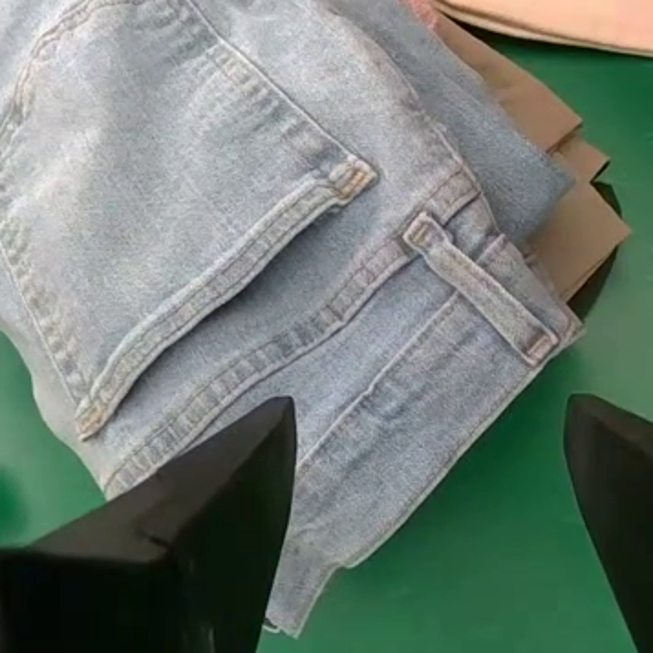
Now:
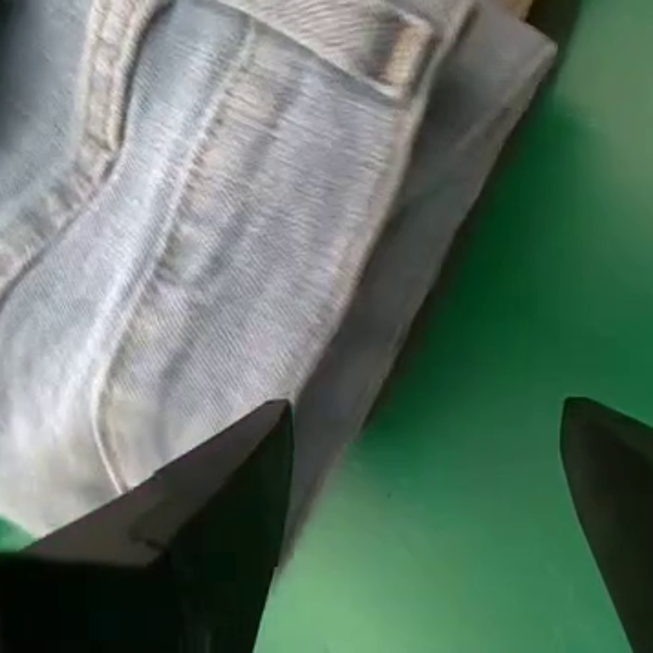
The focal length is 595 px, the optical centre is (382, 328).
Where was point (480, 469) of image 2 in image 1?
[467, 574]
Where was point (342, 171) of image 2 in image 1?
[488, 384]
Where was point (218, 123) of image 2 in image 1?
[425, 336]
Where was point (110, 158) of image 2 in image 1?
[341, 325]
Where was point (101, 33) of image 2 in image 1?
[366, 264]
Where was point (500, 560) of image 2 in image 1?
out of view
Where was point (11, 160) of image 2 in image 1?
[279, 305]
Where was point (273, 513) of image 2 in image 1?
on the gripper
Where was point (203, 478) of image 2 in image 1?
on the gripper
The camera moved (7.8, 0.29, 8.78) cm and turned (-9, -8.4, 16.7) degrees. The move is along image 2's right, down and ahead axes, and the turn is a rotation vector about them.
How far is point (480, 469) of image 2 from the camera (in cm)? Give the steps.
In image 1: (467, 574)
Lens distortion: small
Corrected for the turn = (467, 574) rotated by (9, 8.4, -16.7) degrees = (605, 433)
Disparity in x = 605 - 480 = 125 px
Pixels from centre = 605 - 382 = 223 px
Depth = (focal length · move right - pixels from centre · move ahead) / disparity = (595 · 7.8 - 223 · 8.78) / 125 = (4641 - 1957.94) / 125 = 2683.06 / 125 = 21.5 cm
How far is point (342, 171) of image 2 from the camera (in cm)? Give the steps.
In image 1: (488, 384)
Lens distortion: small
Corrected for the turn = (488, 384) rotated by (9, 8.4, -16.7) degrees = (579, 245)
Disparity in x = 579 - 342 = 237 px
Pixels from centre = 579 - 382 = 197 px
Depth = (focal length · move right - pixels from centre · move ahead) / disparity = (595 · 7.8 - 197 · 8.78) / 237 = (4641 - 1729.66) / 237 = 2911.34 / 237 = 12.3 cm
